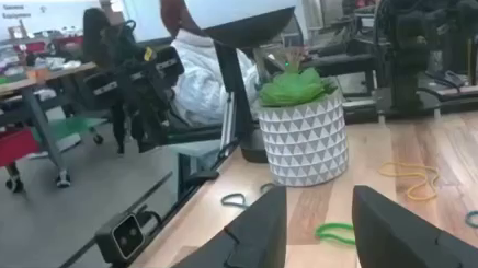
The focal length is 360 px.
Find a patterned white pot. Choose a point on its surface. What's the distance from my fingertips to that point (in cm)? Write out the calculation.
Where the fingertips would meet: pixel (321, 198), depth ~ 10.9 cm
Patterned white pot: pixel (303, 129), depth ~ 50.6 cm
Forward = object depth - fingertip depth = 50.6 - 10.9 = 39.7 cm
Right of the fingertips ~ 1.3 cm
Down from the fingertips ~ -3.0 cm
Distance = sqrt(forward**2 + right**2 + down**2) = sqrt(39.7**2 + 1.3**2 + (-3.0)**2) = 39.8 cm
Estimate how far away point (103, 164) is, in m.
3.945
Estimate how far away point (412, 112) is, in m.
0.714
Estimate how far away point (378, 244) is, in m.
0.084
